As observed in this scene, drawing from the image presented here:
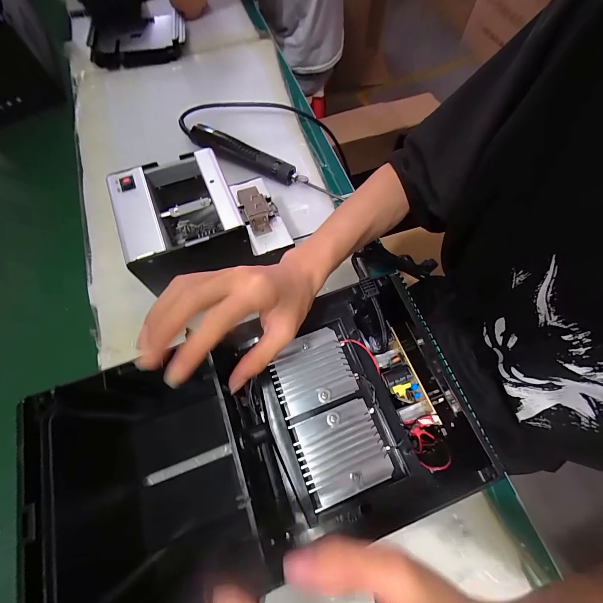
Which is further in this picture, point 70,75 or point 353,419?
point 70,75

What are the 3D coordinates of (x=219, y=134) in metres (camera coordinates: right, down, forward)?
(-0.141, -0.285, 0.507)

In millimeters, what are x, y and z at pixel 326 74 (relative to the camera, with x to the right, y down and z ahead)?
(87, -783, 1024)

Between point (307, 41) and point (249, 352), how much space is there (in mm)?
1048

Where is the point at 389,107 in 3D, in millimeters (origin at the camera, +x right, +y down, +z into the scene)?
(325, -712, 1089)

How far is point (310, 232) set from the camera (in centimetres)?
47.1

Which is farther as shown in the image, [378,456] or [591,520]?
[591,520]

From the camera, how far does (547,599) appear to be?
0.695 feet

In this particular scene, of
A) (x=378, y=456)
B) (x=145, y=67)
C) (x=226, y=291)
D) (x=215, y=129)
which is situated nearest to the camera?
(x=226, y=291)

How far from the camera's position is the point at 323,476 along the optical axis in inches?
10.30

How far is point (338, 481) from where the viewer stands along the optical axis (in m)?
0.259

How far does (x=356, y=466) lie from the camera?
0.865 ft

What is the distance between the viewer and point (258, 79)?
625 millimetres

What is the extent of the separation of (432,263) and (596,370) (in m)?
0.328

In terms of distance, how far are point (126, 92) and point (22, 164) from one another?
0.307m

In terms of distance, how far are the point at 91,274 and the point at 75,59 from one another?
536 millimetres

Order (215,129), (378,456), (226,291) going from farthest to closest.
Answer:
(215,129) → (378,456) → (226,291)

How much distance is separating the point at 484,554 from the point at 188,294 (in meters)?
0.406

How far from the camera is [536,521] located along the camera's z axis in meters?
0.995

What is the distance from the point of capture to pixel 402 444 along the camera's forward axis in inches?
10.60

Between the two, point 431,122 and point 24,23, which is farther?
point 24,23

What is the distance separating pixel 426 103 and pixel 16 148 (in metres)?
1.289

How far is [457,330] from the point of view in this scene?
40.4cm
